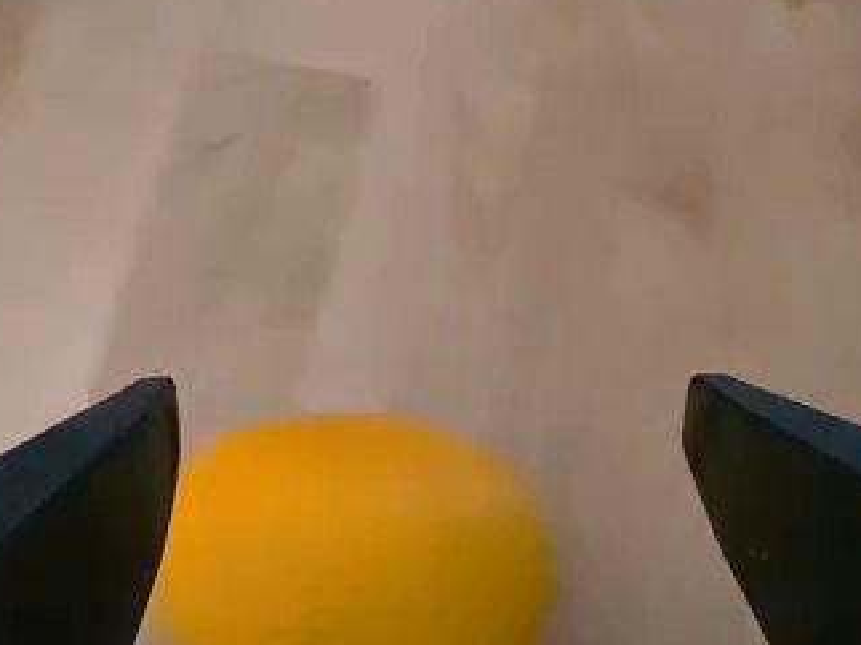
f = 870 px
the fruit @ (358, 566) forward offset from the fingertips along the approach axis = 0.017 metres.
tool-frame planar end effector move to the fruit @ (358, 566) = Left: 0.009 metres, down: 0.034 metres.
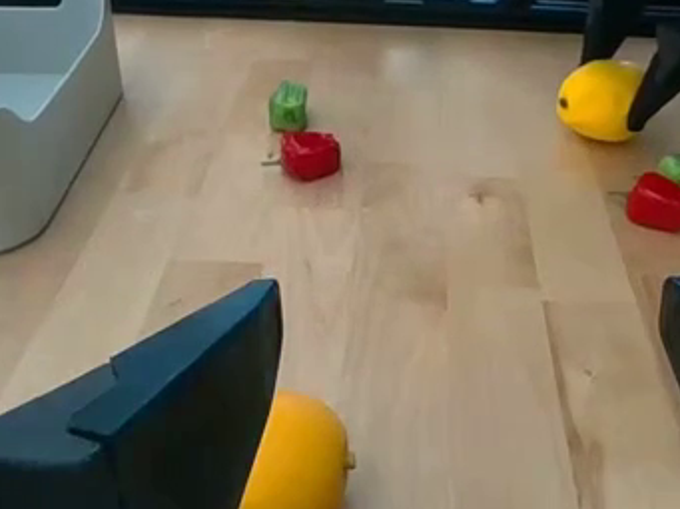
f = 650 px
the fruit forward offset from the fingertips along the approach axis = 0.303 metres.
